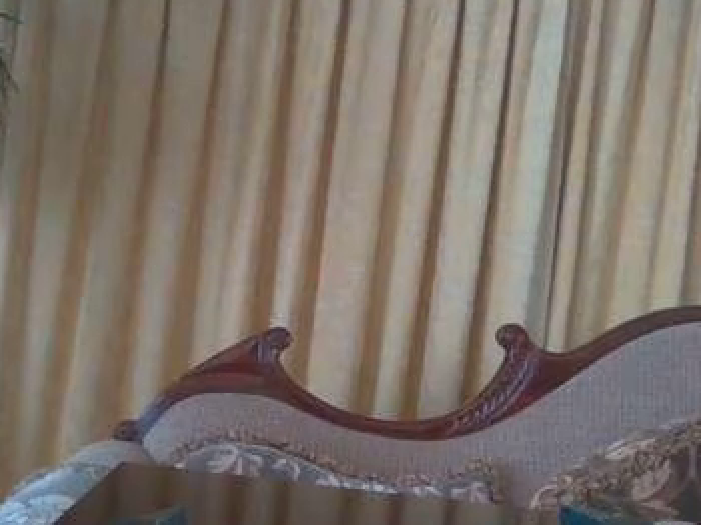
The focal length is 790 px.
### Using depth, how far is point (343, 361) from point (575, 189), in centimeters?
88.5

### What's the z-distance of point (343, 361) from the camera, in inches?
93.0

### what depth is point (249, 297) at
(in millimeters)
2355

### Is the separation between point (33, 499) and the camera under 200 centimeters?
Yes.

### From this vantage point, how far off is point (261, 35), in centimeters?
241.0

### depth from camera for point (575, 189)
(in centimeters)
245.6

